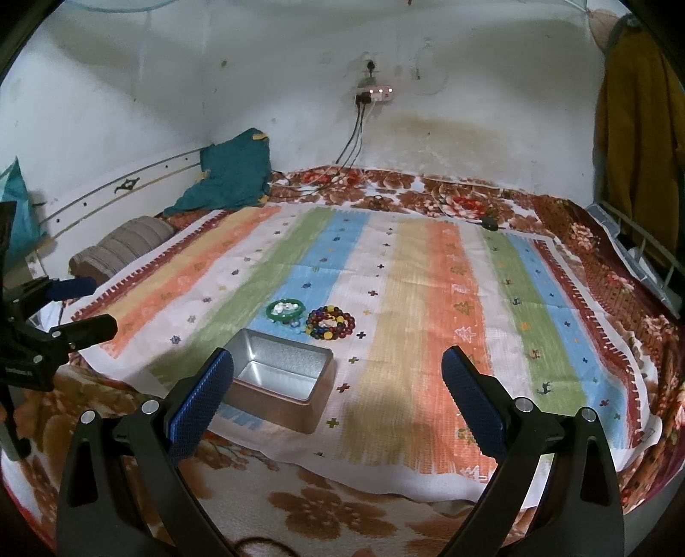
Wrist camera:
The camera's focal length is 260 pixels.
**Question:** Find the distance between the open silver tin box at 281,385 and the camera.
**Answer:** Roughly 34.8 centimeters from the viewpoint.

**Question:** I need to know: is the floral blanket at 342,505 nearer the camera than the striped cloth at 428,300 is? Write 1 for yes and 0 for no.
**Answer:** 1

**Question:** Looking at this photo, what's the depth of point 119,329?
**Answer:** 40.5 centimeters, roughly.

